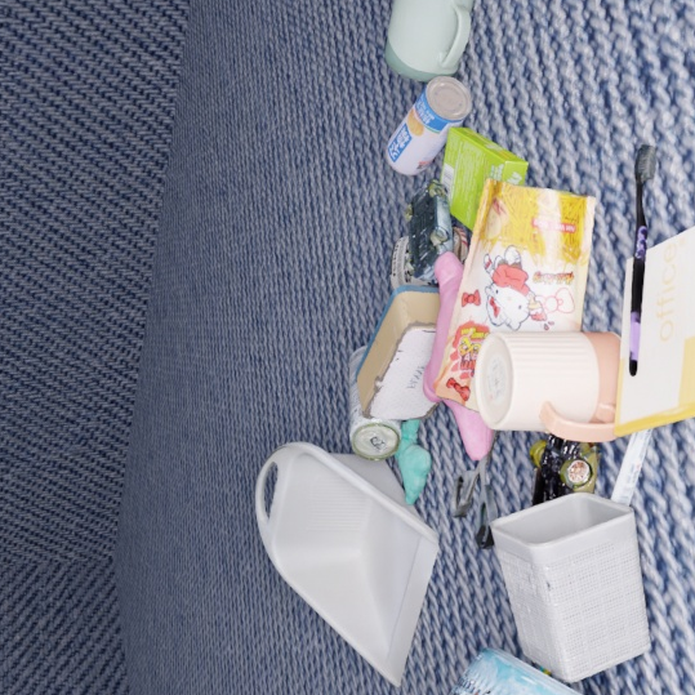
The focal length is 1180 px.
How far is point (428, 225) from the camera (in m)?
1.203
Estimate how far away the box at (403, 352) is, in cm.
125.7
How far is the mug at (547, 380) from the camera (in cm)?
93.9
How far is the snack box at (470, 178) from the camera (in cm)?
119.7
